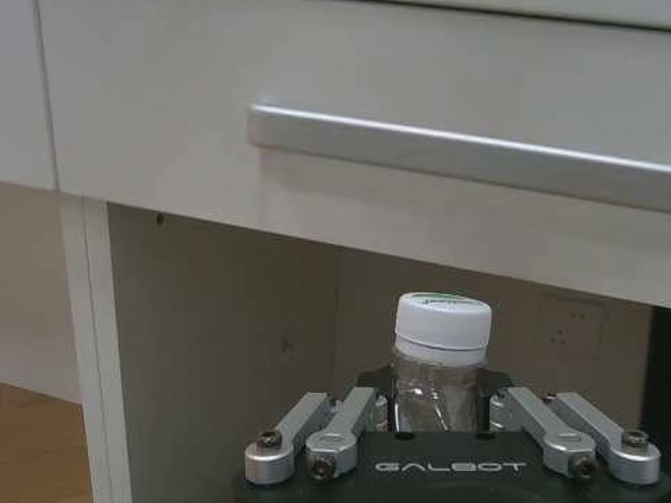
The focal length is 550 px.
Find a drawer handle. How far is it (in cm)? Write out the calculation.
Location: (495, 162)
Edges: (495, 184), (501, 139)
Apparent span = √((501 − 495)² + (184 − 139)²) = 45 px
Actual span ≈ 2.0 cm
Depth = focal length × actual span ÷ apparent span = 550 × 2.0 ÷ 45 = 24.4 cm
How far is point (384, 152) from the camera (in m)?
0.255
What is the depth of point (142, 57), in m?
0.277
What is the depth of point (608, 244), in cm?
25.3
